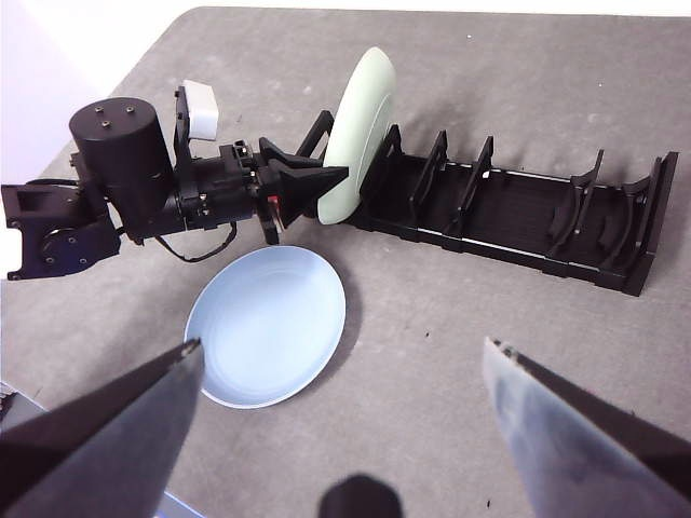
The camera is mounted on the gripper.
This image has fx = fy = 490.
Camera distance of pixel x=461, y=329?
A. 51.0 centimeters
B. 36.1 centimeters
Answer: A
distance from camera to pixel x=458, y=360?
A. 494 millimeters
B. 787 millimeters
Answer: A
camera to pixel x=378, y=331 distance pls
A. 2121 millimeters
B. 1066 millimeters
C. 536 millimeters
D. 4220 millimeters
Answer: C
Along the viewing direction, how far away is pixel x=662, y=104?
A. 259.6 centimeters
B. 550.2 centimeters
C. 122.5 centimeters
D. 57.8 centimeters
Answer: D
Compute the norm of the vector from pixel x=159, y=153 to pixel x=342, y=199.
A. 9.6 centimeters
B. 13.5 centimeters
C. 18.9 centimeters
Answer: C
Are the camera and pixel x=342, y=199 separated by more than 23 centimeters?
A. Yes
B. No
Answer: A
